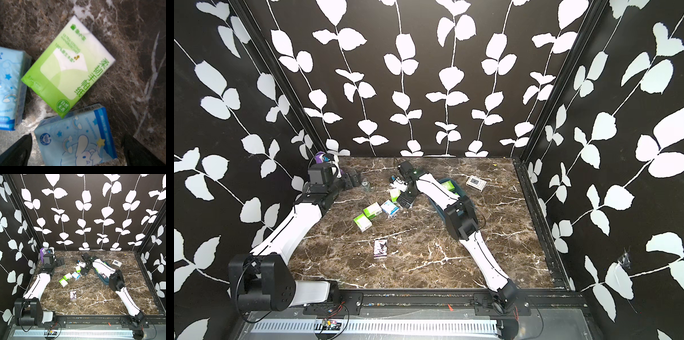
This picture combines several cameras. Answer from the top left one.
Straight-line range from the fingertips to the blue pack at <76, 137>: 0.5cm.
Viewed through the wrist-mounted camera, the green pack at <68, 67> is displaced vertically from the gripper's boresight by 6.4cm up.
The side offset from the fingertips to the green pack at <68, 67> works out to 0.7cm left.
Along where the gripper points, the separation between its tips and the green pack at <68, 67> is 1.7cm.
